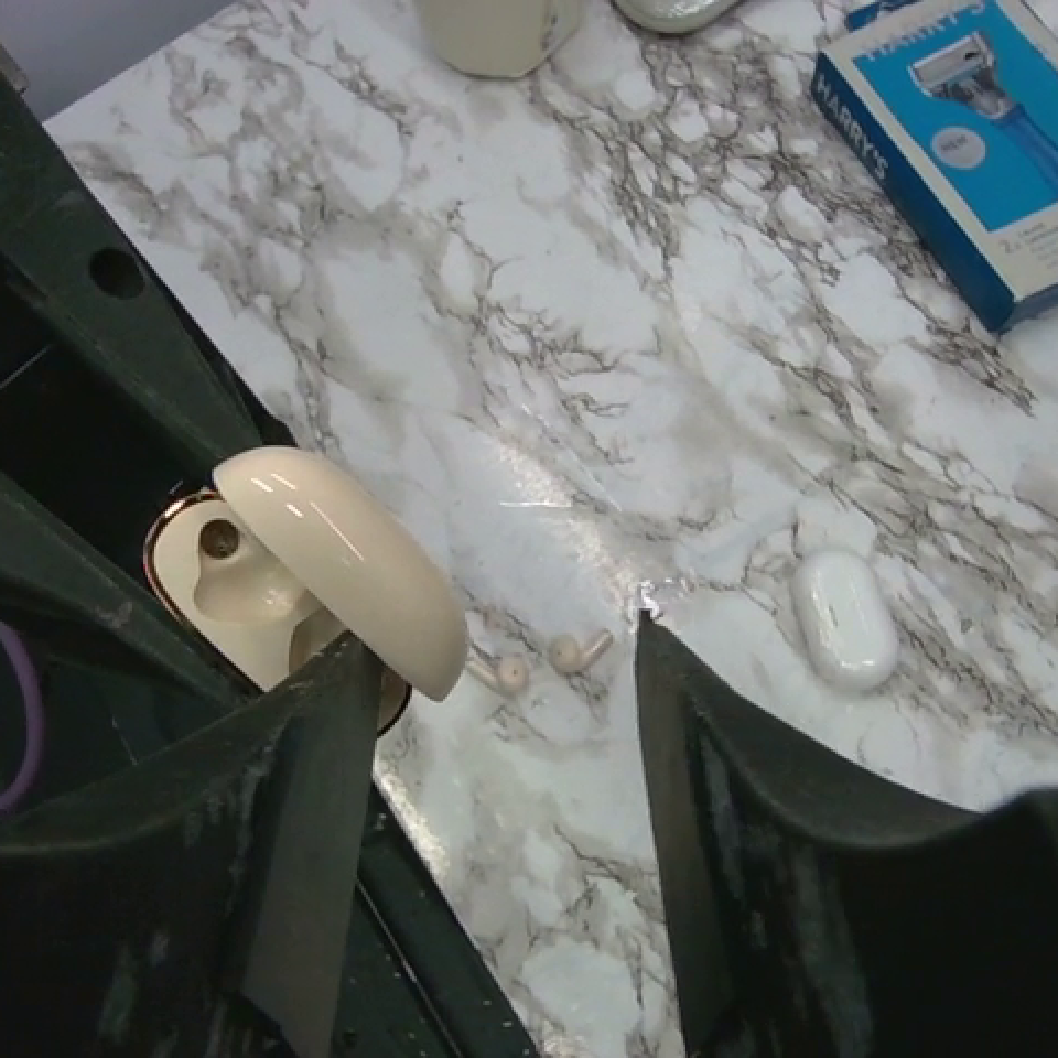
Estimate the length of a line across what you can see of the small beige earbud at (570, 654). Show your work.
Real span ≈ 2.7 cm
Endpoints: (549, 656), (604, 651)
Span in pixels = √((604 - 549)² + (656 - 651)²) = 55 px
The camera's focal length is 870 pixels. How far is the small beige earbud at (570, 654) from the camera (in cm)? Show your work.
Distance from the camera = focal length · real span / span in pixels = 870 · 2.7 / 55 = 42.7 cm
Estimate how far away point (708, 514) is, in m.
0.443
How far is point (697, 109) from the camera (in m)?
0.522
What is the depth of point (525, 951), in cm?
39.0
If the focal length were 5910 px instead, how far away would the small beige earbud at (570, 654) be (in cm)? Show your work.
Distance from the camera = focal length · real span / span in pixels = 5910 · 2.7 / 55 = 290.1 cm
